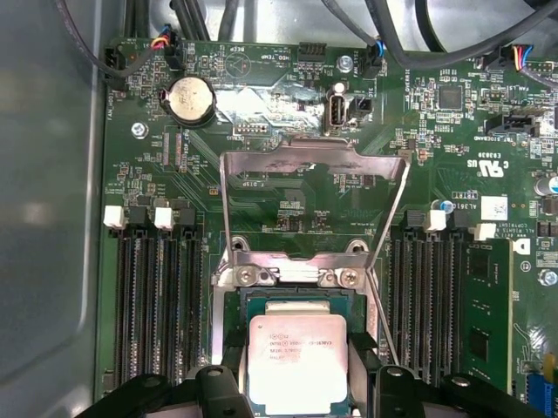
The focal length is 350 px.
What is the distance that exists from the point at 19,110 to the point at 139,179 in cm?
5.7

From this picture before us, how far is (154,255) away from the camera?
0.155 m

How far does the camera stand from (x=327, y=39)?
0.177 m

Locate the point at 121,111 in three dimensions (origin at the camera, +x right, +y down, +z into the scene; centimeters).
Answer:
(-7.3, -4.7, 15.9)

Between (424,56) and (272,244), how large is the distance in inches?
4.54

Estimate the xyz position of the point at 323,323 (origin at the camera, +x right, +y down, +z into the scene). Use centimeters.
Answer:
(1.9, 4.7, 14.8)

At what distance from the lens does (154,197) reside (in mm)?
159

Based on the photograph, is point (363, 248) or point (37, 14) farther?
point (363, 248)

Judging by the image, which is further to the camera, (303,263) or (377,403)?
(303,263)

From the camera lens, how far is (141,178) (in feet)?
0.522

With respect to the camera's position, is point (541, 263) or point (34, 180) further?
point (541, 263)

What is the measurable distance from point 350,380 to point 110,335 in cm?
10.8

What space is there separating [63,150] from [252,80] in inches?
3.39

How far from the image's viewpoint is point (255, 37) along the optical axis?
177 millimetres

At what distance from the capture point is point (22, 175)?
11.0cm

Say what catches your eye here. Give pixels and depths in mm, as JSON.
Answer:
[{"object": "open motherboard socket", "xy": [292, 277], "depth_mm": 154}, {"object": "cpu", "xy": [298, 360], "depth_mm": 147}]

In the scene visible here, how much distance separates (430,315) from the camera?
0.160 m

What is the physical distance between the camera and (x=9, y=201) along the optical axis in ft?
0.345
